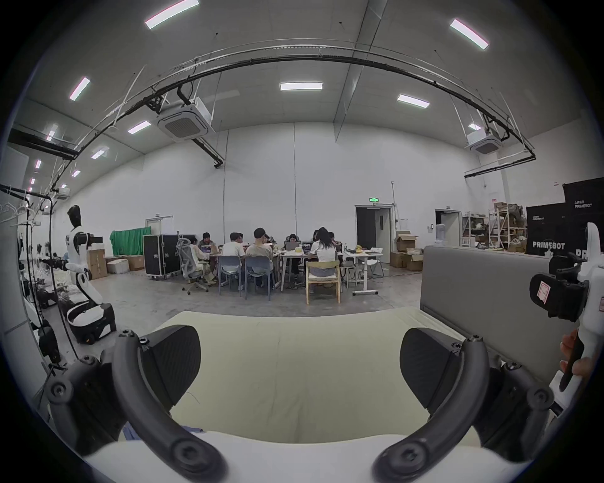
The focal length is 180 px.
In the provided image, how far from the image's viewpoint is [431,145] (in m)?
6.032

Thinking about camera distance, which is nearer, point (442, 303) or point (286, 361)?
point (286, 361)

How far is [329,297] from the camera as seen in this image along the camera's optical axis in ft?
10.303

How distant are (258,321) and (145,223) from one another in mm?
8227

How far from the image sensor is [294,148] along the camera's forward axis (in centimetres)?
596.0

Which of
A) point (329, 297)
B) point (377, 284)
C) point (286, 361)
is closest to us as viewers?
point (286, 361)

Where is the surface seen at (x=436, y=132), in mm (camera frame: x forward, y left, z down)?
(5473, -5987, -4906)

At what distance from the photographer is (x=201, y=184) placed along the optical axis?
5920 mm

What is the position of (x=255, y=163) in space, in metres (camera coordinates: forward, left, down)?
(5.946, 1.679, -2.857)

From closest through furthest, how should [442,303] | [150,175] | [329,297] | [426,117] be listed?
1. [442,303]
2. [329,297]
3. [426,117]
4. [150,175]

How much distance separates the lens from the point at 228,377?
600mm

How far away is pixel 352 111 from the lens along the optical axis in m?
5.172

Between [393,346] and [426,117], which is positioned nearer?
[393,346]

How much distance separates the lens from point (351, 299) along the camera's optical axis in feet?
9.740

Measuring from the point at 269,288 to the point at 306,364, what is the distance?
8.119 ft

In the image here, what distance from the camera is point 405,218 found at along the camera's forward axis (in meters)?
6.117

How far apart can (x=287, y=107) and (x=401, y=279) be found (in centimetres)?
639.6

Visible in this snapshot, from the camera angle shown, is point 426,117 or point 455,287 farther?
point 426,117

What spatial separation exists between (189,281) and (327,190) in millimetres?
5155

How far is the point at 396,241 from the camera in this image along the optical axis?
6093 mm

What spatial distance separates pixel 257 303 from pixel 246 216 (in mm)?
3837

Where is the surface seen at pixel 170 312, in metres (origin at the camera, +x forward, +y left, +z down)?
(2.175, 2.058, 1.106)

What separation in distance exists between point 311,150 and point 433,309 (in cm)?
630.3
